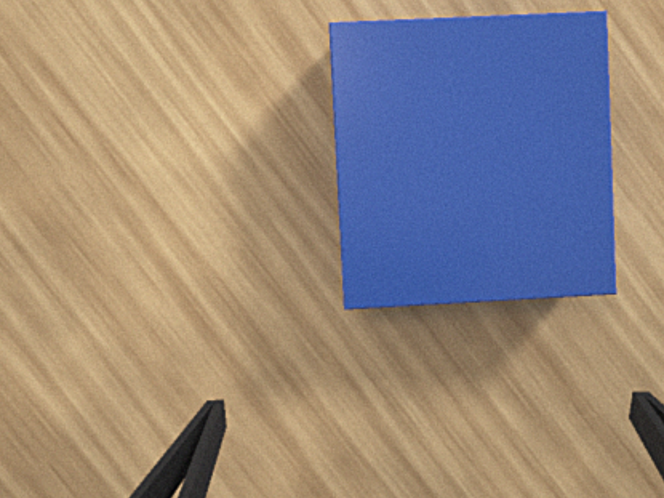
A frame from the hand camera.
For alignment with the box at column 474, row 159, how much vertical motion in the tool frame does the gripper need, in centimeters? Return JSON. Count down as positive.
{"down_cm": -1.3}
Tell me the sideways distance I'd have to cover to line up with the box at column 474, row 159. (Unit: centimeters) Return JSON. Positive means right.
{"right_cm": 2.6}
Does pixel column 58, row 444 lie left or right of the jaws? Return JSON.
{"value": "left"}
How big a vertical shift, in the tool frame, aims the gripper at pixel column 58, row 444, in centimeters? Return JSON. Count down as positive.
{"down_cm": 10.5}
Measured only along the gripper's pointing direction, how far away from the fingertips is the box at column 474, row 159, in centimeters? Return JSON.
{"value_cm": 11.3}
